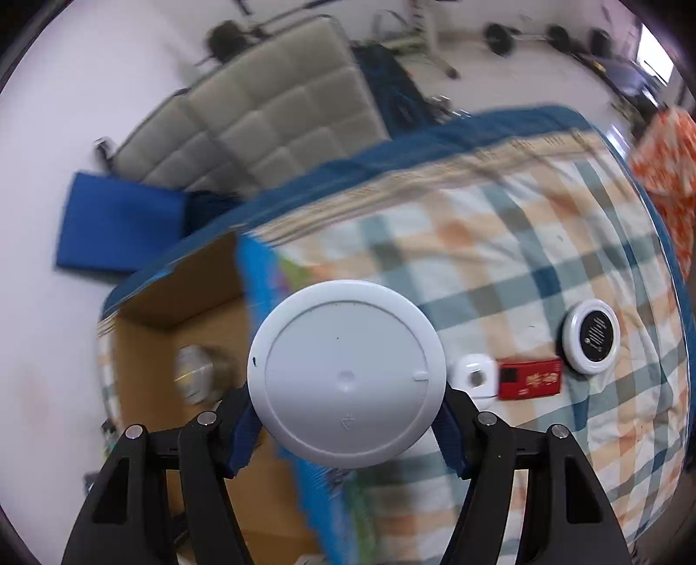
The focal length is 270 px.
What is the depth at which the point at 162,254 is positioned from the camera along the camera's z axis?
65.6 cm

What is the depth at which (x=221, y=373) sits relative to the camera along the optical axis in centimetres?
27.2

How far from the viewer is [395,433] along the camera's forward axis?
78mm

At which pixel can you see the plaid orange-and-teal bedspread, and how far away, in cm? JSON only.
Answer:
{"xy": [544, 261], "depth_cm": 20.6}

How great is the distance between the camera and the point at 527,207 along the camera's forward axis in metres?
0.218

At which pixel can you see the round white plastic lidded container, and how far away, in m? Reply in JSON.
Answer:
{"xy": [347, 374], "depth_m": 0.083}

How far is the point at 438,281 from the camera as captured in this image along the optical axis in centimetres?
23.7

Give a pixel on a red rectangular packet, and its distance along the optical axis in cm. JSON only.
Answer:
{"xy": [529, 378], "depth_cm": 19.1}

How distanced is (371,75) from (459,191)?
140.9 cm

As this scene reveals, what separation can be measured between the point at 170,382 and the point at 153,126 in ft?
2.201

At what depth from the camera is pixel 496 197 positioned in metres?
0.230

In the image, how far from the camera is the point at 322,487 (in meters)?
0.133

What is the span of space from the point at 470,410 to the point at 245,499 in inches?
12.14

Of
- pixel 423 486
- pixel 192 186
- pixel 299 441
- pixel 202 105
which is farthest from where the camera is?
pixel 192 186

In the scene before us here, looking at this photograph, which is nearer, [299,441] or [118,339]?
[299,441]

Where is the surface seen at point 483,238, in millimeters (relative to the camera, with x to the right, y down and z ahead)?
(131, -53, 229)

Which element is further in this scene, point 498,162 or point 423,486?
point 498,162

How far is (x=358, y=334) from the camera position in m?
0.085

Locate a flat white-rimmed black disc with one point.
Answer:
[594,335]

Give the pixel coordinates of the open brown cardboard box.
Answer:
(174,296)

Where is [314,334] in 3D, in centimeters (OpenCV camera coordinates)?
(-1.0, 1.2, 8.5)

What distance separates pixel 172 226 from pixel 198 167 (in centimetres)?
19.7

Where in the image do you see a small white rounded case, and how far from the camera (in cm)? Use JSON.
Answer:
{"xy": [474, 376], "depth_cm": 21.1}
